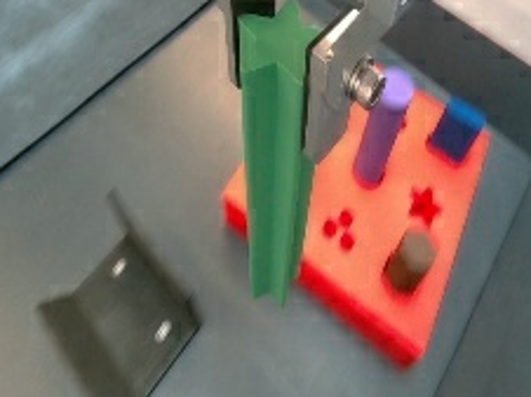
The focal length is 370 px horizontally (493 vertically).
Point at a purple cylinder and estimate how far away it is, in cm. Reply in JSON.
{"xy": [384, 123], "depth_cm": 34.2}
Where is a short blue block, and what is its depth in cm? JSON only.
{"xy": [459, 125], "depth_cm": 39.2}
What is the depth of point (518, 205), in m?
0.459
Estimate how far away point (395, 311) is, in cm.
35.0
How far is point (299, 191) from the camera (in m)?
0.162
